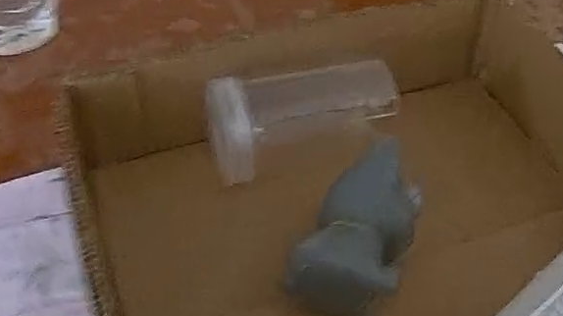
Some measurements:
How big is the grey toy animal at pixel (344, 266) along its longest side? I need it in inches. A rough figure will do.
3 inches.

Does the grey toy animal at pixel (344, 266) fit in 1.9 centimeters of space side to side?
No.

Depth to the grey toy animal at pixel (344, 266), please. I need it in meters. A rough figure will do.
0.28 meters.

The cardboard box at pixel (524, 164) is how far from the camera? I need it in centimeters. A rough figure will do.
37 centimeters.

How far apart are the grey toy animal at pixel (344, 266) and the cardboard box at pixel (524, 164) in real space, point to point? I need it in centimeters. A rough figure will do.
16 centimeters.

